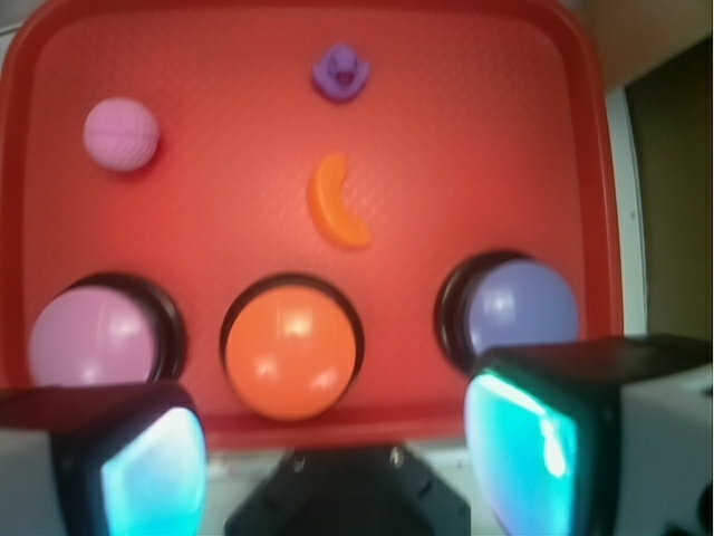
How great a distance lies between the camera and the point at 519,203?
250 mm

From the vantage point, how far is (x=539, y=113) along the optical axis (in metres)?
0.253

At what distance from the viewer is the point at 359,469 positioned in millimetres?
220

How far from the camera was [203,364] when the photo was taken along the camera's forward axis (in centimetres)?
22.8

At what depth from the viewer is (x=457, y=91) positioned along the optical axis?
0.247 metres

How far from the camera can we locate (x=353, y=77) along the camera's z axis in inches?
8.90

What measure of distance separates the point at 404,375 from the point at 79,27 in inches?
12.54

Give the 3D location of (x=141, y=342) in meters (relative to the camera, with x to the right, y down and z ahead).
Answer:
(-0.106, 0.037, 0.194)

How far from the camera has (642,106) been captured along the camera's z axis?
0.845ft

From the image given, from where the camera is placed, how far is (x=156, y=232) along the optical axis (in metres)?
0.227

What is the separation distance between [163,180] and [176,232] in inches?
1.35

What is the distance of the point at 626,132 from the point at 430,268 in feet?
0.646

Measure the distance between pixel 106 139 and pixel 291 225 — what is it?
0.377ft

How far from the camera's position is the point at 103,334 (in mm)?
190

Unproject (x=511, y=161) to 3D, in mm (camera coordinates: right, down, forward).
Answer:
(119, -77, 250)

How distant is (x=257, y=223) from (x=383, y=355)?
0.117 meters

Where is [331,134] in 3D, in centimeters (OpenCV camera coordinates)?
(-0.5, -9.0, 23.8)

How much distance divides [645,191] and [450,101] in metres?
0.168
